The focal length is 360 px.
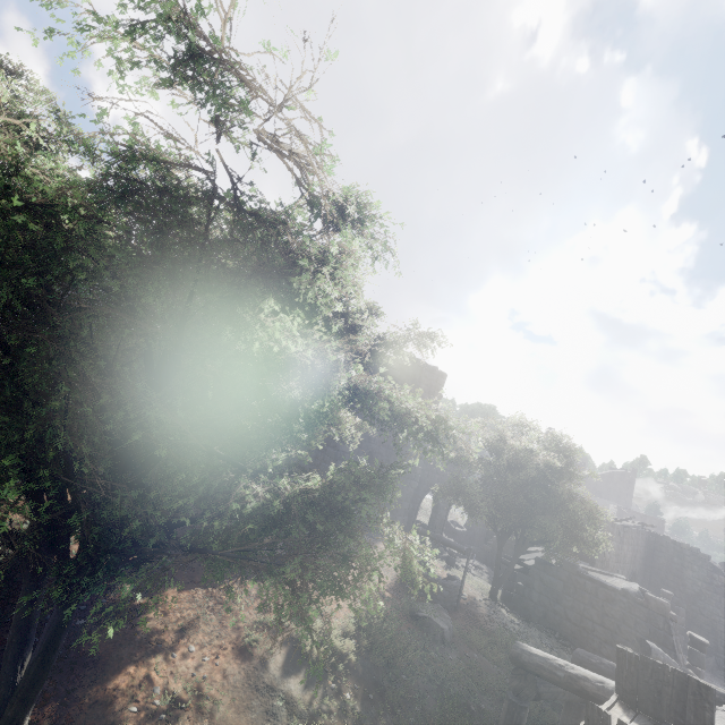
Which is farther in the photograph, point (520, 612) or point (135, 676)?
point (520, 612)

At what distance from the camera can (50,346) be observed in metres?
2.77

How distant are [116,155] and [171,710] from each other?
7.23m

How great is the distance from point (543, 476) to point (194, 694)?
1223cm

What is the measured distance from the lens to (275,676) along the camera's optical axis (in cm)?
647

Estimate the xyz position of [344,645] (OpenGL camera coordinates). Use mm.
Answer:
(-371, -5973, -7660)

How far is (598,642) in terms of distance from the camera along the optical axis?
503 inches

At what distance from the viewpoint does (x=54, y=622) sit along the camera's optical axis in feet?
12.9

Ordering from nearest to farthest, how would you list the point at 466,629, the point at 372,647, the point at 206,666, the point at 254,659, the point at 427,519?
the point at 206,666
the point at 254,659
the point at 372,647
the point at 466,629
the point at 427,519

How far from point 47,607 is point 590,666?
35.0 feet

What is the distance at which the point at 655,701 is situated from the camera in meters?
4.86

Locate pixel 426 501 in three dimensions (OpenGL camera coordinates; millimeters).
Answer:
(7565, -16401, -42844)

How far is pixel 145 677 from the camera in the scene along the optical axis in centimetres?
545

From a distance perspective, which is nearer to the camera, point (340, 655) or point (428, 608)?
point (340, 655)

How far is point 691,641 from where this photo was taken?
513 inches

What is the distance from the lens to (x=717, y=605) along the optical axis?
23938 millimetres

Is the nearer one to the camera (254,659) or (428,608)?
(254,659)

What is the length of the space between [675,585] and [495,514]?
2257 centimetres

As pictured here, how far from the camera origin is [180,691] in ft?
17.9

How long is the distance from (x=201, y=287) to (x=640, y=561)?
3562 centimetres

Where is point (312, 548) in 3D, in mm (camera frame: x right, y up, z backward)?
(-420, -1554, -3023)

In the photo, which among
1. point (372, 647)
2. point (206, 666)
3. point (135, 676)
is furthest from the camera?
point (372, 647)

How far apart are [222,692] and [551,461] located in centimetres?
1241
